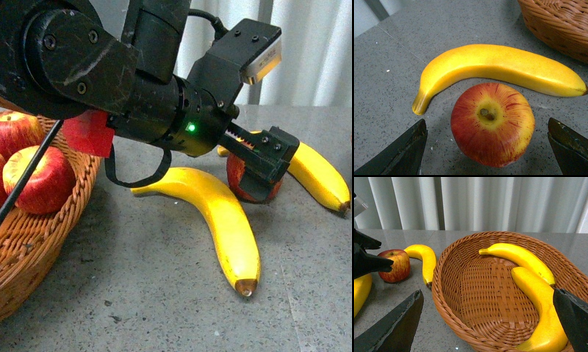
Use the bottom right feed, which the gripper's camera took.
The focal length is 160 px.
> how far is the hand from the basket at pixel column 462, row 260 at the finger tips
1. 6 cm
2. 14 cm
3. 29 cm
3
